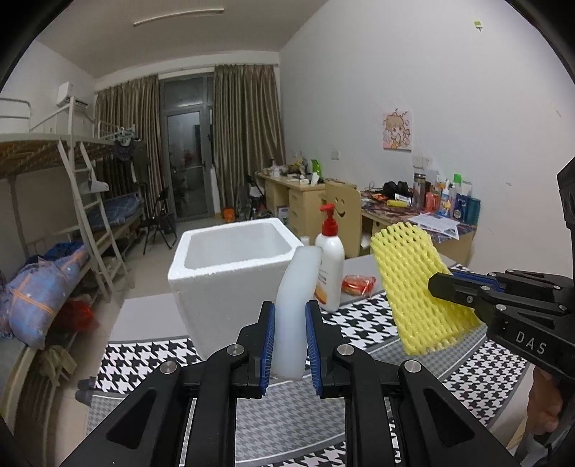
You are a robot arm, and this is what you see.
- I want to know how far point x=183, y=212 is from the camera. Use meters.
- 3.57 m
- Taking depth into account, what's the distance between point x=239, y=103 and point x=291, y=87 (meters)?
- 0.89 m
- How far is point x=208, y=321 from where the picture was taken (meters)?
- 0.26 m
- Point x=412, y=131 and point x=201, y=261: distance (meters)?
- 1.56 m
